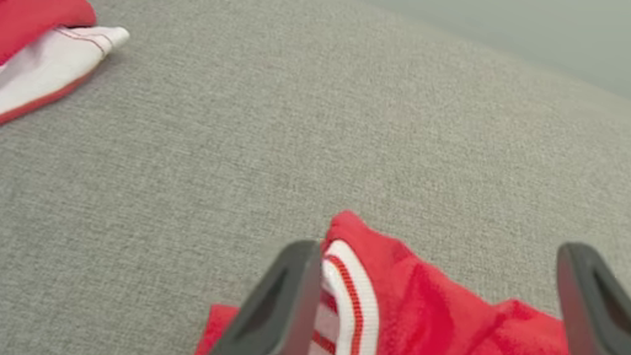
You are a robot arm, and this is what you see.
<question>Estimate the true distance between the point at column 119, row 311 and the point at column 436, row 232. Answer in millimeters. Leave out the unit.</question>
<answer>123</answer>
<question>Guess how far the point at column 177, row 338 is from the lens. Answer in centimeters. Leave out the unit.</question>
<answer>19.0</answer>
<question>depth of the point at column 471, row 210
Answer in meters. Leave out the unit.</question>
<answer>0.260</answer>
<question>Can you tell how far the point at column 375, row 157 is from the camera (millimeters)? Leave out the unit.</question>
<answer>273</answer>
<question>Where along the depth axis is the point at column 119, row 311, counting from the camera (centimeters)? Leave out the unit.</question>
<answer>19.4</answer>
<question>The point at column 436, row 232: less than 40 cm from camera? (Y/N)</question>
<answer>Y</answer>
